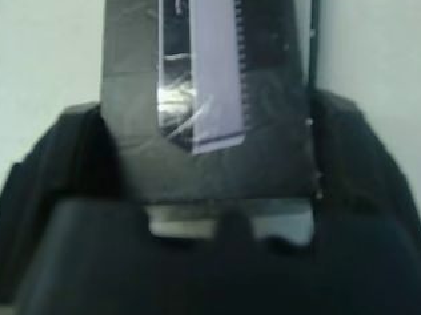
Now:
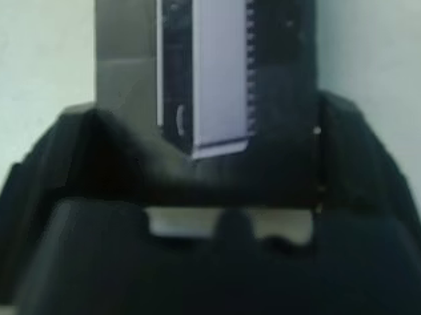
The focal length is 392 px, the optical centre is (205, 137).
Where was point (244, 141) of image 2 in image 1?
moved
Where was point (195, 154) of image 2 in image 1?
moved
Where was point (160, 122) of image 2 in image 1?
moved
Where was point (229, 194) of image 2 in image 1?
moved
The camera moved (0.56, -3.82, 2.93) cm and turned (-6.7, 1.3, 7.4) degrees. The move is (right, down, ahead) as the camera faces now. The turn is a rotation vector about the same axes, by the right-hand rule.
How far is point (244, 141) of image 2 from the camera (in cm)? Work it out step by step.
Match in image 1: it moved, so can't triangulate
Estimated depth ≈ 9.1 cm
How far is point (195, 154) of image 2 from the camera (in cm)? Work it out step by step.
Match in image 1: it moved, so can't triangulate
Estimated depth ≈ 9.2 cm
